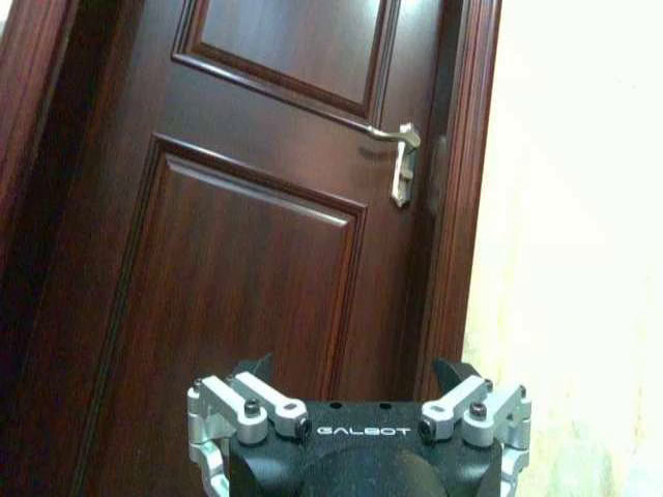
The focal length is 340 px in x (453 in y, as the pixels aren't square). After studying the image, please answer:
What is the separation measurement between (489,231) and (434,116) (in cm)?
23.3

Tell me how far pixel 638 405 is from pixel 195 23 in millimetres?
1091

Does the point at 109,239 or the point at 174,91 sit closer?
the point at 109,239

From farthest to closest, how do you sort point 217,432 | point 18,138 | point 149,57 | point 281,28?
point 281,28, point 149,57, point 18,138, point 217,432

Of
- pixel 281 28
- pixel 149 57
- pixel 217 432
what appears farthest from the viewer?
pixel 281 28

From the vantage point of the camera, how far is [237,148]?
69.4 centimetres

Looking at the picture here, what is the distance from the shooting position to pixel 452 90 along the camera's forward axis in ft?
2.31

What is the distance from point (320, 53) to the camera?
0.75 metres

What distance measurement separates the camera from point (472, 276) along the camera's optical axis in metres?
0.64

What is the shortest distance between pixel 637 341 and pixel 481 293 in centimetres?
36.2

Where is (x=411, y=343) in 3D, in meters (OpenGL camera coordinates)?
(0.148, -0.138, -0.652)

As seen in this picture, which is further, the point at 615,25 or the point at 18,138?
the point at 615,25

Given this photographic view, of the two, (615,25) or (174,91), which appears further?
(615,25)

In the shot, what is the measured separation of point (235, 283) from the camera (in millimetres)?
667

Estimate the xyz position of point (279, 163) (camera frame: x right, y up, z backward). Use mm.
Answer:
(-119, 135, -706)

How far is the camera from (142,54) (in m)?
0.68

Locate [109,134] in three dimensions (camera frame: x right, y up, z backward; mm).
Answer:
(-443, 167, -651)

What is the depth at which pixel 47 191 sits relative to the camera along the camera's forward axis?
57.1 centimetres

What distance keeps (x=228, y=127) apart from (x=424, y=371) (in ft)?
1.74

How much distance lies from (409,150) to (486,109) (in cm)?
16.4

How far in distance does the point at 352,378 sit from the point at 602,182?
2.051 feet

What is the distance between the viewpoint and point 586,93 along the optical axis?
2.432 feet

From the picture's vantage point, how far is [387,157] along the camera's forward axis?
749 millimetres
